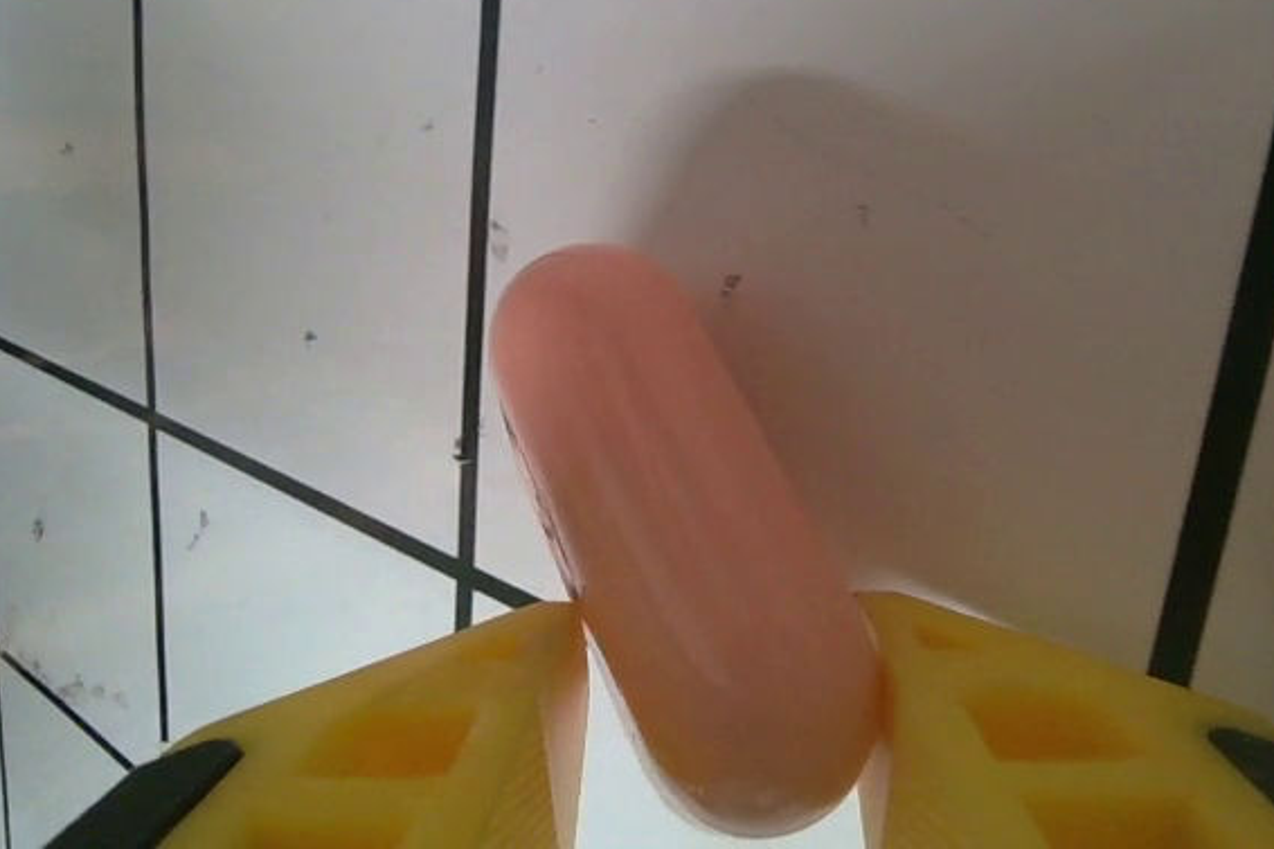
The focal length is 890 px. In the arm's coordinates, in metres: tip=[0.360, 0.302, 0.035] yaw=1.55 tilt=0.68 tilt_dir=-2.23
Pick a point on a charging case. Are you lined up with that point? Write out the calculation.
Charging case: pixel (676, 514)
Where the gripper would land if lowered straight down: (714, 646)
Error right in the picture ≈ 0.001 m
Error up in the picture ≈ 0.016 m
Picture right, in the arm's axes = (cos(yaw), sin(yaw)) = (cos(1.55), sin(1.55)) = (0.021, 1.000)
Picture up, in the arm's axes = (-sin(yaw), cos(yaw)) = (-1.000, 0.021)
Move = error right * picture right + error up * picture up = 0.001 * (0.021, 1.000) + 0.016 * (-1.000, 0.021) = (-0.016, 0.001) m
New position = tip + move = (0.360, 0.302) + (-0.016, 0.001) = (0.344, 0.303) m
Length of the move = sqrt((-0.016)^2 + 0.001^2) = 0.016 m
Lined up (within 0.02 m)? 0.016 < 0.02, so yes
